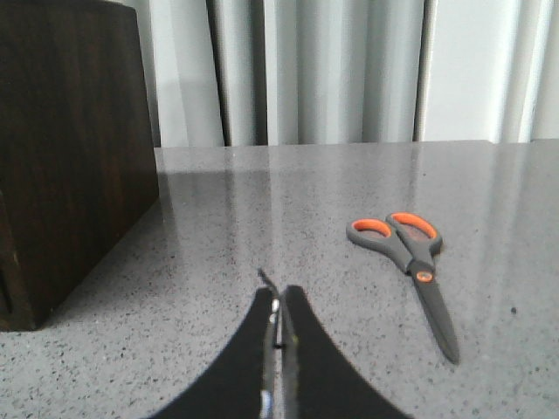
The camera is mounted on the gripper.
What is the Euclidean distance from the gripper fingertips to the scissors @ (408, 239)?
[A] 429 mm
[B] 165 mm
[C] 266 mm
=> C
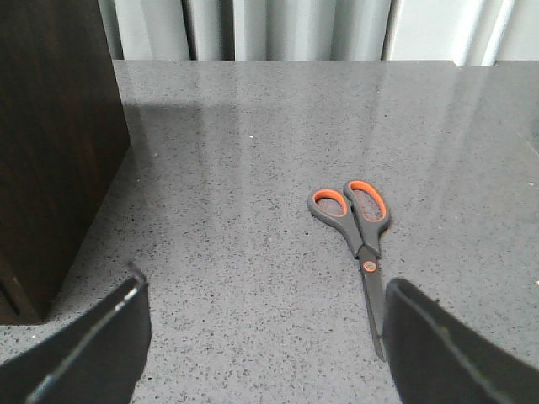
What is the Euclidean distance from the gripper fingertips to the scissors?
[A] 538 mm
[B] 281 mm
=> B
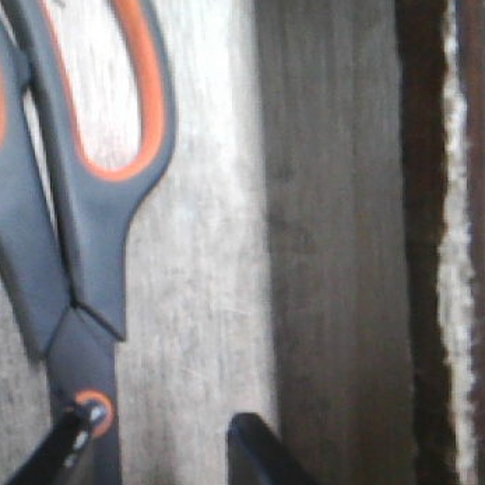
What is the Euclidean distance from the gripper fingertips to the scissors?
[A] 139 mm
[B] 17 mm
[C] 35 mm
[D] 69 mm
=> D
